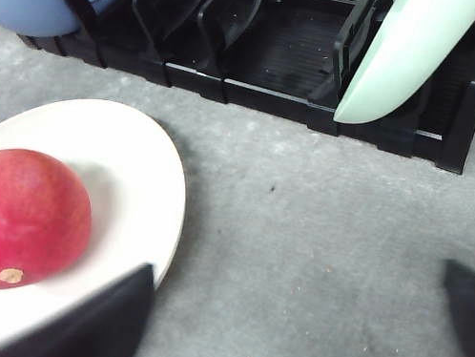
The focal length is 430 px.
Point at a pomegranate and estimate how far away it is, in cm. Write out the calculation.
Pixel: (37, 200)
Opposite edges: (38, 152), (38, 281)
Span in pixels = 281 - 152 = 129 px
Physical span ≈ 7.1 cm
Depth = focal length × physical span / span in pixels = 430 × 7.1 / 129 = 23.7 cm
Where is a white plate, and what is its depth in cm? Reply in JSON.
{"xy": [126, 160], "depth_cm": 31.2}
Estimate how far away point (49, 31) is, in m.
0.34
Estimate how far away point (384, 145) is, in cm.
27.9
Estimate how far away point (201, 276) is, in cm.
25.9
